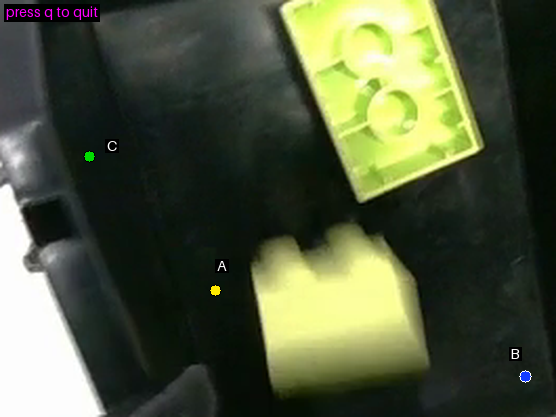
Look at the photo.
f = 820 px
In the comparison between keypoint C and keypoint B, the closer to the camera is keypoint C.
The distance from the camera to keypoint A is 220 millimeters.
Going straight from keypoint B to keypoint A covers 96 millimeters.
